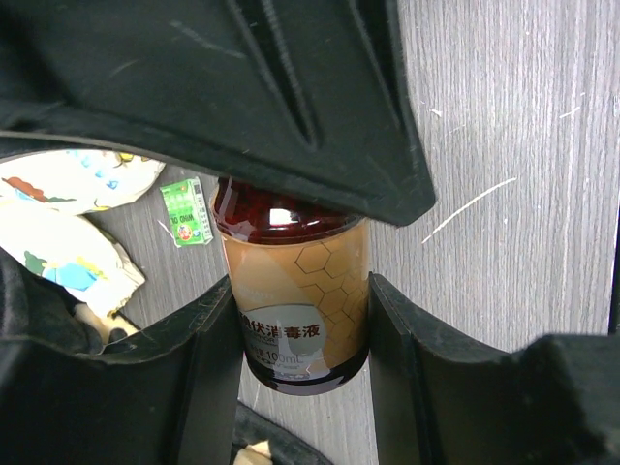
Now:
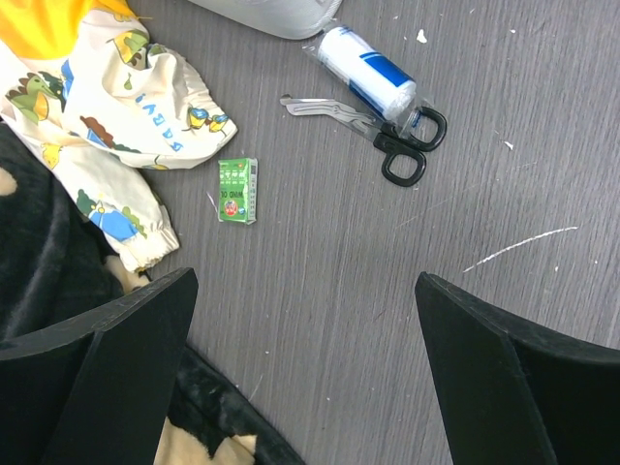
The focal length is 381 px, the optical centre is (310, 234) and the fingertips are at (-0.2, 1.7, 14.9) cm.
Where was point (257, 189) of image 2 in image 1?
[206, 207]
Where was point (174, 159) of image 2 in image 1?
[114, 197]
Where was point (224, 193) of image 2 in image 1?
[174, 219]
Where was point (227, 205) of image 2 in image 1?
[180, 231]
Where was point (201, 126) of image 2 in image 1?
[133, 158]
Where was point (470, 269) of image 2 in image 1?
[428, 239]
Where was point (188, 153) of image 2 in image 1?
[127, 188]
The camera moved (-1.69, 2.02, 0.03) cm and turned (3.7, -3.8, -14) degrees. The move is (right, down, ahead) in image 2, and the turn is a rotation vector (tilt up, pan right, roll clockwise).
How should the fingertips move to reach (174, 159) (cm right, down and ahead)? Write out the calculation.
In image 1: (114, 197)
Lens distortion: small
Corrected for the turn = (114, 197) rotated by (-3.7, 3.8, 14) degrees = (157, 181)
Disparity in y = 181 - 159 = 22 px
Pixels from centre = 181 - 234 = -53 px
Depth = (focal length × move down - pixels from centre × move ahead) / disparity = (381 × 2.02 - (-53) × 0.03) / 22 = (769.62 - (-1.59)) / 22 = 771.21 / 22 = 35.1 cm
Right of the camera = (x - centre x) × depth / focal length = (174 - 310) × 35.1 / 381 = -12.5 cm
Down from the camera = (y - centre y) × depth / focal length = (159 - 234) × 35.1 / 381 = -6.9 cm
From the fingertips = (right, down, depth) - fingertips = (-12.5, -6.9, 35.1) - (-0.2, 1.7, 14.9) = (-12.3, -8.6, 20.2) cm
Would closing now pinch that exact spot? no
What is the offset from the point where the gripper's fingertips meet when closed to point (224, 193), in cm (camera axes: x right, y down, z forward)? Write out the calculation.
In image 1: (174, 219)
Lens distortion: small
Corrected for the turn = (174, 219) rotated by (-3.7, 3.8, 14) degrees = (206, 215)
Disparity in y = 215 - 193 = 22 px
Pixels from centre = 215 - 234 = -19 px
Depth = (focal length × move down - pixels from centre × move ahead) / disparity = (381 × 2.02 - (-19) × 0.03) / 22 = (769.62 - (-0.57)) / 22 = 770.19 / 22 = 35.0 cm
Right of the camera = (x - centre x) × depth / focal length = (224 - 310) × 35.0 / 381 = -7.9 cm
Down from the camera = (y - centre y) × depth / focal length = (193 - 234) × 35.0 / 381 = -3.8 cm
From the fingertips = (right, down, depth) - fingertips = (-7.9, -3.8, 35.0) - (-0.2, 1.7, 14.9) = (-7.7, -5.5, 20.1) cm
Would closing now pinch that exact spot? no
